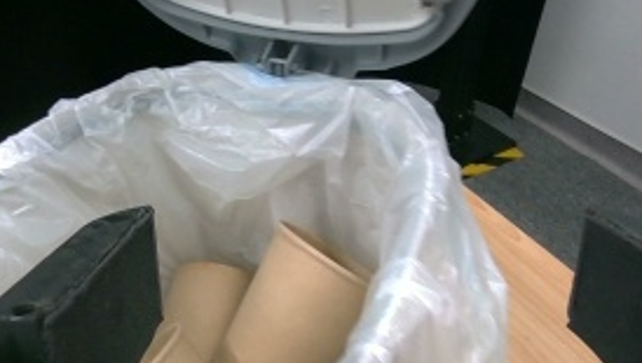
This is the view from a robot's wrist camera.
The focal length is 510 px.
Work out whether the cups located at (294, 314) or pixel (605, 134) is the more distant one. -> pixel (605, 134)
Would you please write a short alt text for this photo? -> Brown paper cups in a lined bin
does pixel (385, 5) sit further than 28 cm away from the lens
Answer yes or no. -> No.
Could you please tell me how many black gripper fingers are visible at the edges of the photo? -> Two gripper fingers
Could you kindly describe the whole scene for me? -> An open bin lined with a translucent plastic bag holds some brown, paper-like cups, with its grey and white lid raised behind it. Two black gripper fingers frame the view at the left and right. Beyond the bin are a wood-toned surface, grey flooring and a strip of yellow and black hazard tape.
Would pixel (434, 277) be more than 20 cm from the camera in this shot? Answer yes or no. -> No.
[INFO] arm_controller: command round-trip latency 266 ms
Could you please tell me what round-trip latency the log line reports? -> The log line reports a round-trip latency of 266 ms.
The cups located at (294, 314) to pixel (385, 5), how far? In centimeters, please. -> 15.0
